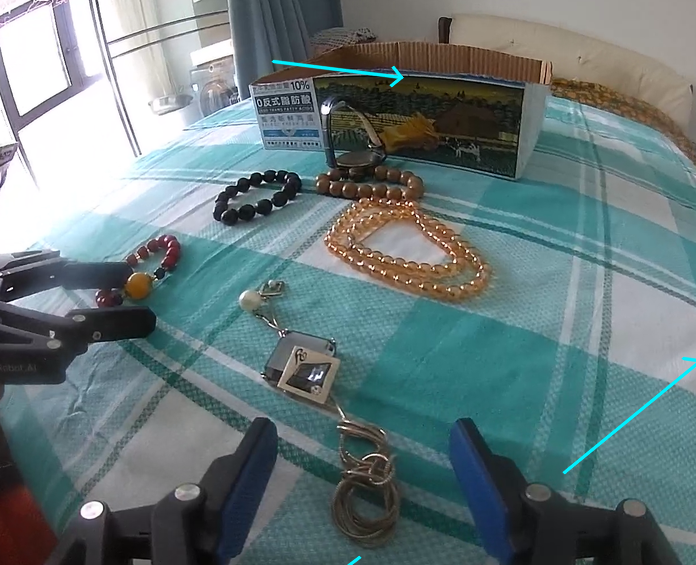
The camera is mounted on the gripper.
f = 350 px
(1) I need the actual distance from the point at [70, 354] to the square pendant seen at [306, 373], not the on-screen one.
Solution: 4.6 inches
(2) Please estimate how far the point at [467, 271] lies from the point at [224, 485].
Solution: 6.1 inches
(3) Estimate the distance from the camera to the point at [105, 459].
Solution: 4.7 inches
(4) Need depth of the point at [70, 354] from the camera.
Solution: 4.9 inches
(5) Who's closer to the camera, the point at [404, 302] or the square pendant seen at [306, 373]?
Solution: the square pendant seen at [306, 373]
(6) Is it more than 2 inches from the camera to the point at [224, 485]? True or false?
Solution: true
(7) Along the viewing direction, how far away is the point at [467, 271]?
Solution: 7.1 inches
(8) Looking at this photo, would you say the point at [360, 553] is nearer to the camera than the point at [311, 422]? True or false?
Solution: true
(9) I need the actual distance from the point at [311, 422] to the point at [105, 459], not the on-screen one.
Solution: 4.1 inches
